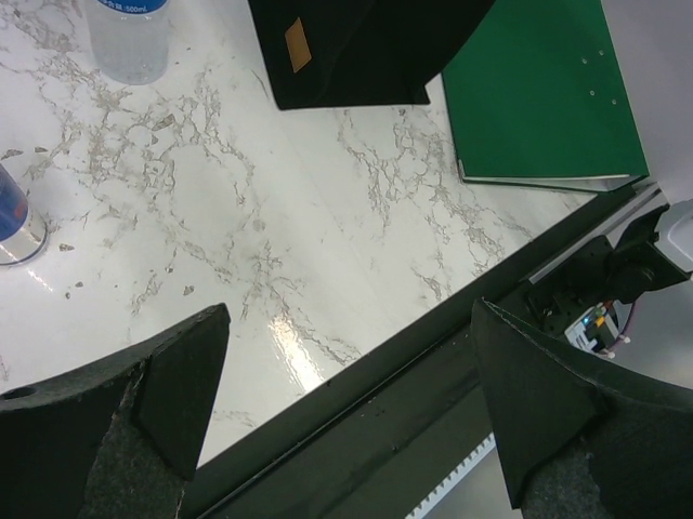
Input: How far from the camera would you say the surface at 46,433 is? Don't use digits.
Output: Six centimetres.
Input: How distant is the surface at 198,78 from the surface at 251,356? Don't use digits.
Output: Twenty-nine centimetres.
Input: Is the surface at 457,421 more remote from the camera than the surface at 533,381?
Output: Yes.
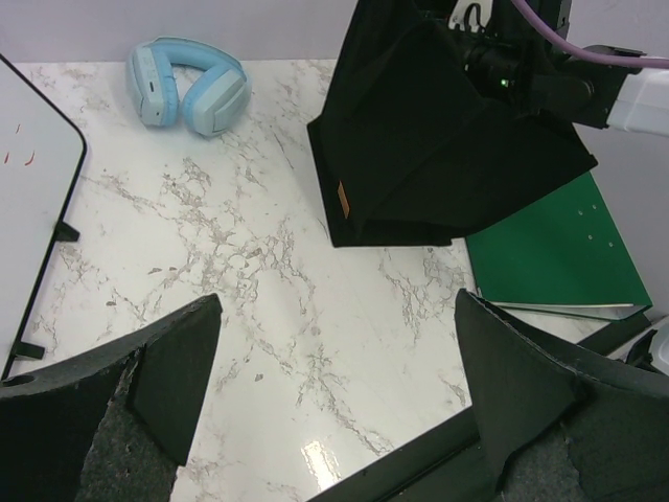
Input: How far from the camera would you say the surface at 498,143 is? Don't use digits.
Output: Forty-four centimetres.
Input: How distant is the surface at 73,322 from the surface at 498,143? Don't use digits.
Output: Fifty centimetres.
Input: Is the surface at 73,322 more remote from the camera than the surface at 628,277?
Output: No.
